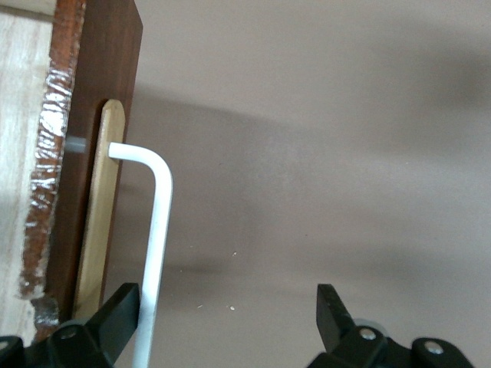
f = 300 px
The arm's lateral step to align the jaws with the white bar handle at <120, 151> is 0.05 meters left.
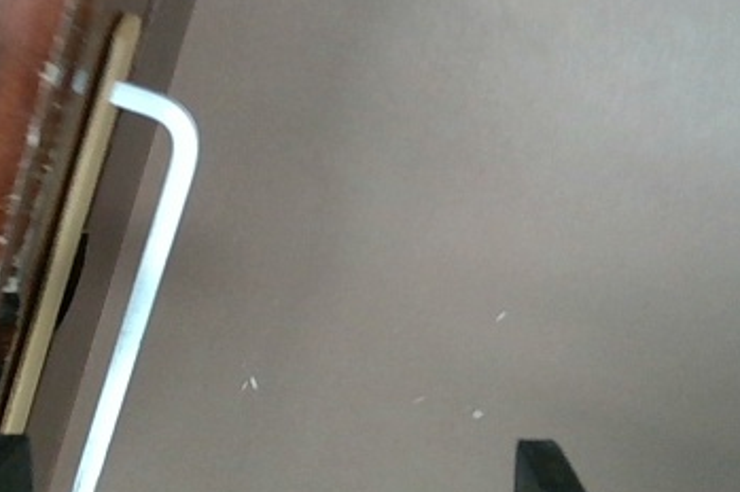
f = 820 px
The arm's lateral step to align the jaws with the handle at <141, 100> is 0.05 meters left.
